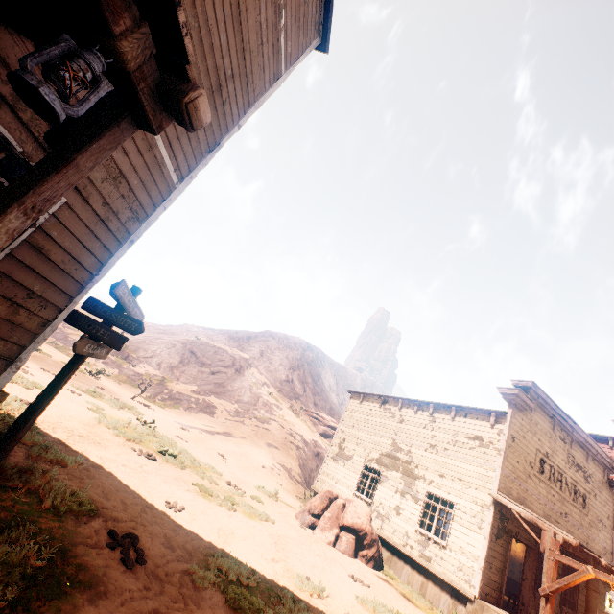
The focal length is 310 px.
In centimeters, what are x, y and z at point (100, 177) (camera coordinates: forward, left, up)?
(409, 275, 172)

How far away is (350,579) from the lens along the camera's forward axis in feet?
28.0

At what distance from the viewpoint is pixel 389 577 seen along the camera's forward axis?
11.3 metres

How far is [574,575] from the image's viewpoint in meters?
7.37

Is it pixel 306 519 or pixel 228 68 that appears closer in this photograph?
pixel 228 68

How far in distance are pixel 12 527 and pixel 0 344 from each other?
2087mm

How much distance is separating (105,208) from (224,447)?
2008cm

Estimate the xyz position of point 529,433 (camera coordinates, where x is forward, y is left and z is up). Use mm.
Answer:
(12656, -9156, -5201)

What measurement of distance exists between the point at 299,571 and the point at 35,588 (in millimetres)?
6021

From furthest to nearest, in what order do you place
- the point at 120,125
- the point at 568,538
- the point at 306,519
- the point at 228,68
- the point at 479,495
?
the point at 306,519 > the point at 479,495 > the point at 568,538 > the point at 228,68 > the point at 120,125

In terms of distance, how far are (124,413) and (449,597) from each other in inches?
595

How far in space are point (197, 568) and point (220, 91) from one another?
793 cm

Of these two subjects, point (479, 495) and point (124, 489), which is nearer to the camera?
point (124, 489)

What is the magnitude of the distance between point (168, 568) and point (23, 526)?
1.96 meters

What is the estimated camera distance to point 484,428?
41.5 ft

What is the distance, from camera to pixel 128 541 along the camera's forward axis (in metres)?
4.26

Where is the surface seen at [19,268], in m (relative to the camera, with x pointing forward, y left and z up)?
(3.66, 3.42, 0.46)

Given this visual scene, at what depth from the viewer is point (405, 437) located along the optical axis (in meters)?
15.4

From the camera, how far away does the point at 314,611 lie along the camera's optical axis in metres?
5.54

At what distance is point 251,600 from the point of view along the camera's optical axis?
4570mm

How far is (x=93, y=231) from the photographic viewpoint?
171 inches

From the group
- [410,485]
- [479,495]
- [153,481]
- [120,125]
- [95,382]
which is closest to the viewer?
[120,125]

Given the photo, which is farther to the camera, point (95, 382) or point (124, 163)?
point (95, 382)
